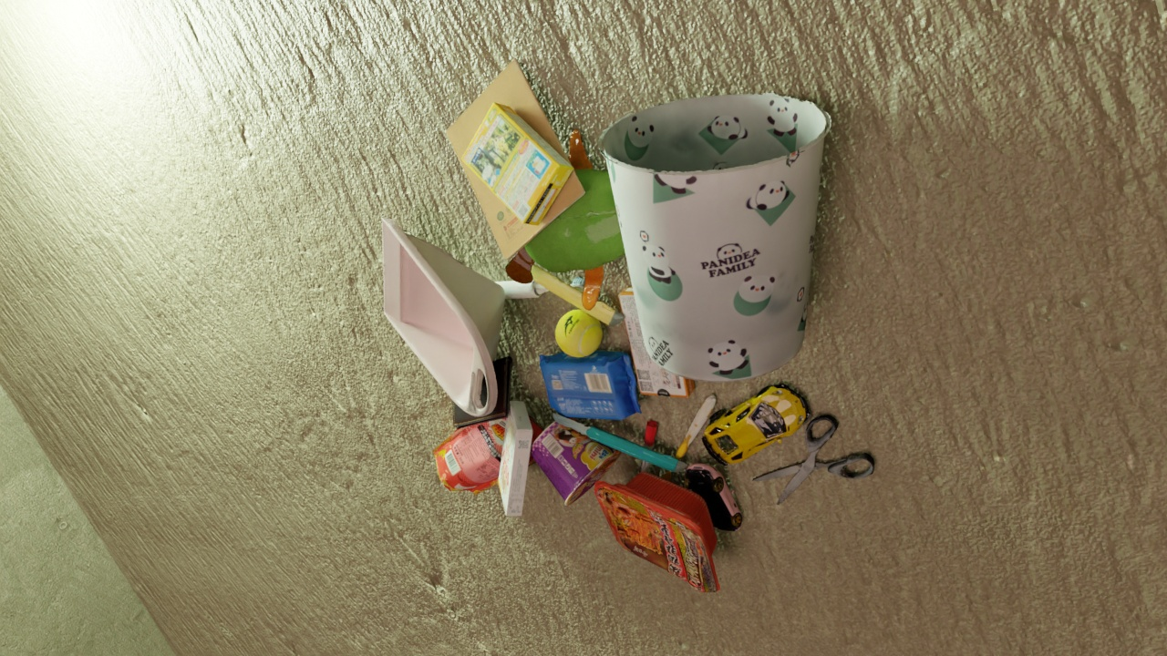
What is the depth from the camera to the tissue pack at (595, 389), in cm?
118.8
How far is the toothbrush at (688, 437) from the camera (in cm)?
117.1
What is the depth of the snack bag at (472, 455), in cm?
135.7
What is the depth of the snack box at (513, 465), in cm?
126.9
